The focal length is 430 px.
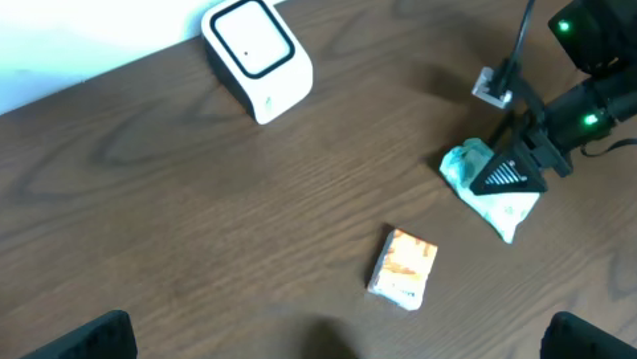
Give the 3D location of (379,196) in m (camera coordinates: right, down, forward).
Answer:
(0.073, 0.021, 0.516)

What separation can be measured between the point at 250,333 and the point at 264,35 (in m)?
0.324

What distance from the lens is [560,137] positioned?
0.433 meters

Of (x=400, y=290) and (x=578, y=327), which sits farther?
(x=400, y=290)

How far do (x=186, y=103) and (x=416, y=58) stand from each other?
0.317 metres

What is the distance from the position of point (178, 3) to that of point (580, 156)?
55.8cm

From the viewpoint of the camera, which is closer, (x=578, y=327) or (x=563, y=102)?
(x=578, y=327)

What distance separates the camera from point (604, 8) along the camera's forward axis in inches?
15.02

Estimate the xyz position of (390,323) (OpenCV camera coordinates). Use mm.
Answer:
(77, 156, 461)

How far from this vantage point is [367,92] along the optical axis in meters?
0.570

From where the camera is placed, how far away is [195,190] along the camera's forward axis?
0.490 m

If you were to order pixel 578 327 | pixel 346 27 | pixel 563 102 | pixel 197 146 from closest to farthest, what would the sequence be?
pixel 578 327, pixel 563 102, pixel 197 146, pixel 346 27

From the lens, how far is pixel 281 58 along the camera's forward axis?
0.493 metres

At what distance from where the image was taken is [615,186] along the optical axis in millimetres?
566

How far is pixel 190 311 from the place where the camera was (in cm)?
44.1

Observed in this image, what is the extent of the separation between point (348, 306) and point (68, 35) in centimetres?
41.4

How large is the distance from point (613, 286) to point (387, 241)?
29.6 cm

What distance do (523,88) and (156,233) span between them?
42.0cm

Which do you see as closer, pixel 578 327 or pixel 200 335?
pixel 578 327

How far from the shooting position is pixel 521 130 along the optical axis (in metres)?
0.441

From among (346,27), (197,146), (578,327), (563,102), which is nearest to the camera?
(578,327)

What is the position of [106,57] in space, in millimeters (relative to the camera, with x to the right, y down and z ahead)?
(-249, -143, 515)

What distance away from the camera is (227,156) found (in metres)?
0.510
